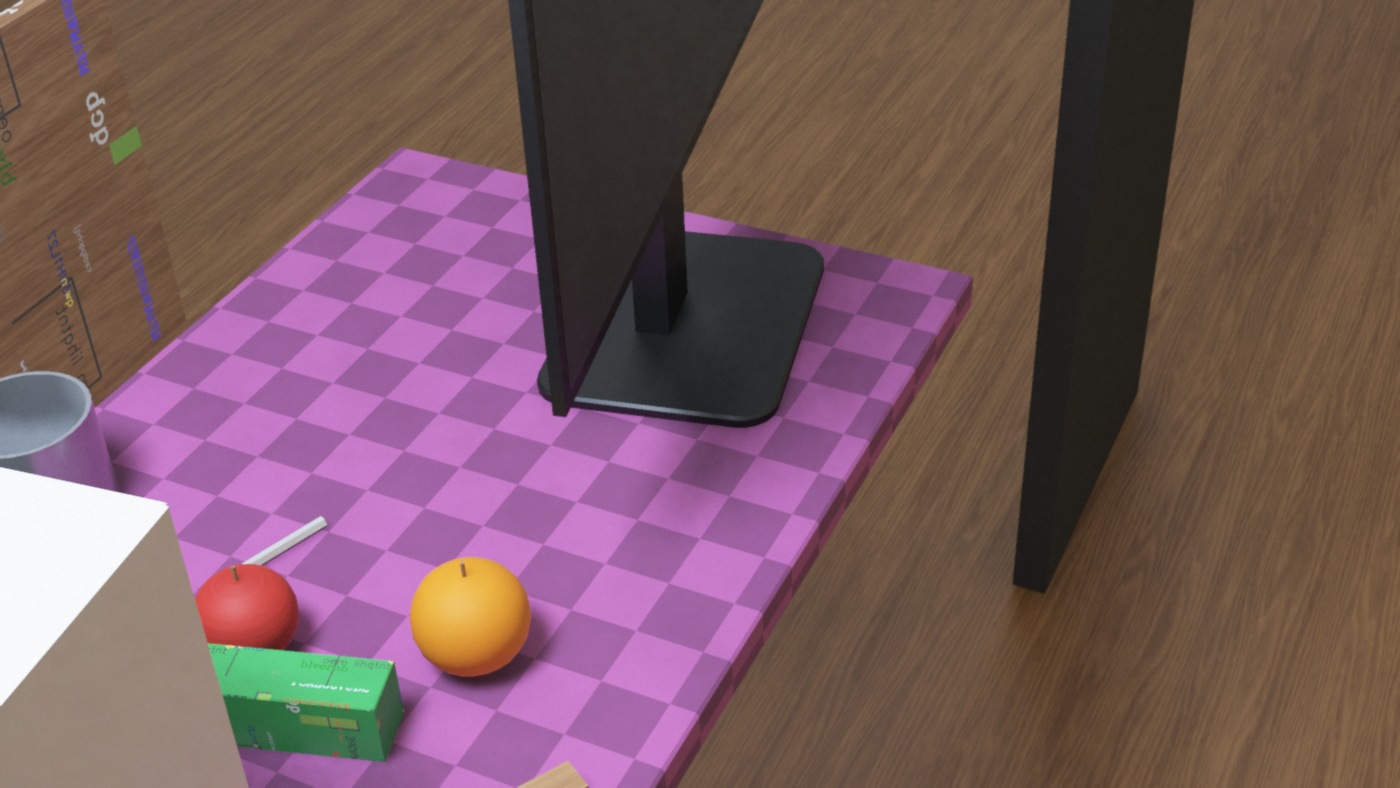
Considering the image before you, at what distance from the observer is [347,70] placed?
3.54m

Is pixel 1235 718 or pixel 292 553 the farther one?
pixel 1235 718

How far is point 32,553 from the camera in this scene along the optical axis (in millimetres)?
711

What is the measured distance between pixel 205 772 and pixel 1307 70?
3.04 meters

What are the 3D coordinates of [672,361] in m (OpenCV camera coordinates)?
(-0.019, -0.023, 1.250)

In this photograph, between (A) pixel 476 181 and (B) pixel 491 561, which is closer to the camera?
(B) pixel 491 561

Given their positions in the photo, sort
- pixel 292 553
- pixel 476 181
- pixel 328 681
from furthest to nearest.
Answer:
pixel 476 181 → pixel 292 553 → pixel 328 681

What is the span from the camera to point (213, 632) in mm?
1013

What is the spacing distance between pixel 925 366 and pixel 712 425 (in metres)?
0.17

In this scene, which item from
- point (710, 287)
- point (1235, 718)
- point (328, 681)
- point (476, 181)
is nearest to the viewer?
point (328, 681)

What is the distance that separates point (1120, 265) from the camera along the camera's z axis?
87.85 inches

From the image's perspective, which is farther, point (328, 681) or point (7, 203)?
point (7, 203)

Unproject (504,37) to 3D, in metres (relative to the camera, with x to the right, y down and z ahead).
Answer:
(-0.394, -0.719, 3.627)

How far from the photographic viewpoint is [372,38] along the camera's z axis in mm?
3644

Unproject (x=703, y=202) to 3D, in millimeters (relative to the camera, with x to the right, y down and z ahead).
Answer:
(6, -330, 3103)

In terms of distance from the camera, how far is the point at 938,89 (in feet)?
11.13

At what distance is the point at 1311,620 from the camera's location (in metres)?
2.26

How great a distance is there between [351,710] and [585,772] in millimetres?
130

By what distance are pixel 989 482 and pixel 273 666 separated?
1637mm

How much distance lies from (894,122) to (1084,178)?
4.554ft

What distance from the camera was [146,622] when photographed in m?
0.73

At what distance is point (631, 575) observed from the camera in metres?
1.10

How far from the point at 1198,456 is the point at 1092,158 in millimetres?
746
